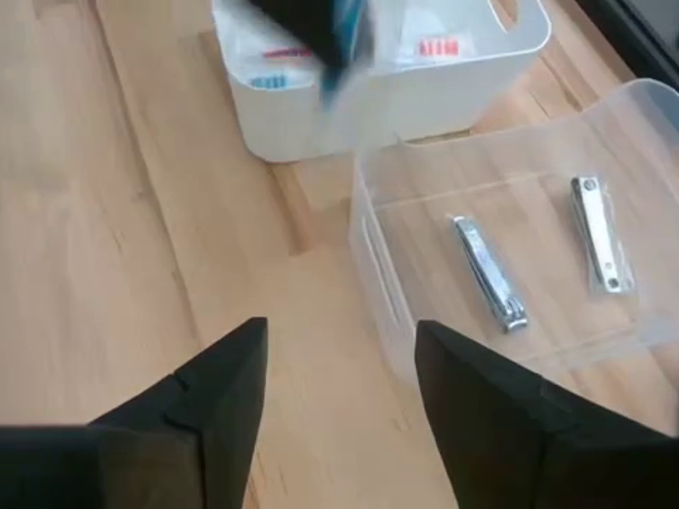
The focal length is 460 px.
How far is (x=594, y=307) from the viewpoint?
30.5 cm

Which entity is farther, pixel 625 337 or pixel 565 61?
pixel 565 61

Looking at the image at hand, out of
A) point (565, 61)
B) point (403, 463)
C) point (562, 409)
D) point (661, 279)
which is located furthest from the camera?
point (565, 61)

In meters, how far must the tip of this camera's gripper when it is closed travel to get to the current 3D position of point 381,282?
0.186

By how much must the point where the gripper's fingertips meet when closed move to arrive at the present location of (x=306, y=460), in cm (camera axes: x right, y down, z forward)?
(-2.1, 9.3, 14.0)

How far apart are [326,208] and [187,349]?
0.413 ft

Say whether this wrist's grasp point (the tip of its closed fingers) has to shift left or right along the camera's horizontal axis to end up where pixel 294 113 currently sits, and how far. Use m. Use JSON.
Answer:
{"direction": "left", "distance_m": 0.029}

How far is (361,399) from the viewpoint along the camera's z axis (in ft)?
0.872

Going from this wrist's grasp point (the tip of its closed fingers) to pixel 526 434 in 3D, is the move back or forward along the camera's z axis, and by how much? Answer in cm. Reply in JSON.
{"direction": "back", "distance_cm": 4.6}

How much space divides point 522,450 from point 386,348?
21.6 centimetres

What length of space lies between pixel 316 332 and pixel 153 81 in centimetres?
22.0

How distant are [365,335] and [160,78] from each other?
0.779 feet

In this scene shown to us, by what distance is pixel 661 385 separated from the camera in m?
0.291

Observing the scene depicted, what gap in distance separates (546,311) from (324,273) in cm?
14.3

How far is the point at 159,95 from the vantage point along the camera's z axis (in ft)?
1.068

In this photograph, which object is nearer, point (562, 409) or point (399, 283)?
point (562, 409)

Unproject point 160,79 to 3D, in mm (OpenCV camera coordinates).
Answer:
(-132, -129, 331)

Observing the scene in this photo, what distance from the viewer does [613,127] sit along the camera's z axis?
364mm

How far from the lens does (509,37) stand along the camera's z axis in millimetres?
304

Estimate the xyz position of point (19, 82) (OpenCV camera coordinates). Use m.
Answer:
(-0.232, -0.124, 0.316)

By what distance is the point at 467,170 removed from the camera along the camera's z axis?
13.11 inches

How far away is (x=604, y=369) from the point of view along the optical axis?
291mm

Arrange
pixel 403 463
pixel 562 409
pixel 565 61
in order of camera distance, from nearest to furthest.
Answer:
pixel 562 409, pixel 403 463, pixel 565 61

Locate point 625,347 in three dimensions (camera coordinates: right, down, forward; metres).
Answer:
(0.178, 0.058, 0.298)

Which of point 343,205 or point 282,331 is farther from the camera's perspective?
point 343,205

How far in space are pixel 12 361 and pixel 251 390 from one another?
23.7cm

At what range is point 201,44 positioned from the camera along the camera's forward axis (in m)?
0.347
